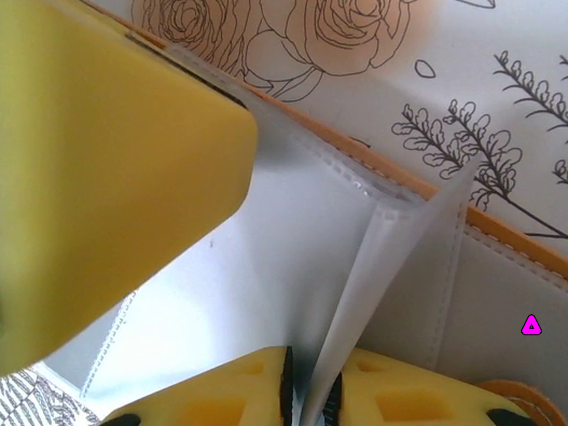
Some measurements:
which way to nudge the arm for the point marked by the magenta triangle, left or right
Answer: Right
